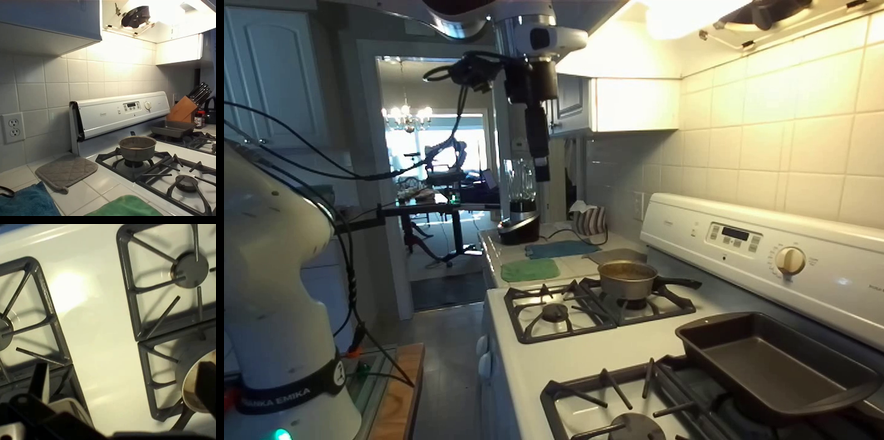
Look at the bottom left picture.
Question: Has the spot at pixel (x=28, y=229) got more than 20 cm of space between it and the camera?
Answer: Yes.

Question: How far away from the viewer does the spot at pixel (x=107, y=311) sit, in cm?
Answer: 54.7 cm.

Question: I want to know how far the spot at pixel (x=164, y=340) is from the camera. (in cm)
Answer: 59.8 cm.

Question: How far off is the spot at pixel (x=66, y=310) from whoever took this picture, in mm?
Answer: 524 mm.

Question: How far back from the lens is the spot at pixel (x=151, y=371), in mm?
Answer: 637 mm.

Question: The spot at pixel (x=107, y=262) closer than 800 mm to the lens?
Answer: Yes.

